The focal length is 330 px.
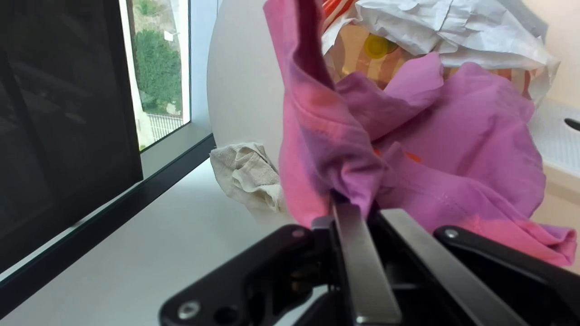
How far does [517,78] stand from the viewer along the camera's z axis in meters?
0.443

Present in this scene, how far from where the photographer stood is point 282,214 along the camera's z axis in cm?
90.6

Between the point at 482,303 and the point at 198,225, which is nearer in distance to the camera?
the point at 482,303

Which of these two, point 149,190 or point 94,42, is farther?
point 149,190

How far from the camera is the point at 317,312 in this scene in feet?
0.280

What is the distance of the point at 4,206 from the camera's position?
118.2cm

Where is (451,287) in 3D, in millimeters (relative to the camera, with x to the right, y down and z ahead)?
(41, 31, 85)

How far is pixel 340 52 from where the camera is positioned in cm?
60.9

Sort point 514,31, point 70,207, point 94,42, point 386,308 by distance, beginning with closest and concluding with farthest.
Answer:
point 386,308 → point 514,31 → point 94,42 → point 70,207

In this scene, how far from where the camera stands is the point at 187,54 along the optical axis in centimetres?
203.4

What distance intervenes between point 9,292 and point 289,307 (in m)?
1.535

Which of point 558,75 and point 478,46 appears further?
point 558,75

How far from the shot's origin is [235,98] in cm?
80.1

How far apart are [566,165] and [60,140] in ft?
4.715

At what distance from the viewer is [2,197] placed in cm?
115.9

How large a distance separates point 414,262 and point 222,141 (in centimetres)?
84.8

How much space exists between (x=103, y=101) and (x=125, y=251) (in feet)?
2.035

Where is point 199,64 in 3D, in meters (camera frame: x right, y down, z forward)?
(-0.566, -0.619, 2.041)

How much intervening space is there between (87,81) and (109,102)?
0.427 feet

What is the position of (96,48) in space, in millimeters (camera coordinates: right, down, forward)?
(-667, -400, 1138)

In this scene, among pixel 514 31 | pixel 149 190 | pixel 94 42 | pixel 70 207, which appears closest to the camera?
pixel 514 31

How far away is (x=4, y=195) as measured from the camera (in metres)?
1.164

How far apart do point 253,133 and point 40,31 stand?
727mm
